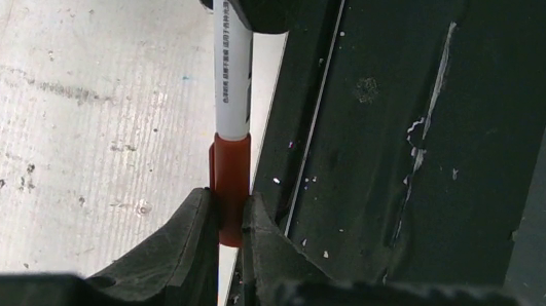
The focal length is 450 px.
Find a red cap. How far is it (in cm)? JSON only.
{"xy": [230, 151], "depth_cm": 13.0}
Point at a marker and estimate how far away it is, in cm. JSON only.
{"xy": [233, 36], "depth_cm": 11.0}
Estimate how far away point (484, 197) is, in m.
0.263
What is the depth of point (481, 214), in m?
0.264
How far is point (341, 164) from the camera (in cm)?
26.3
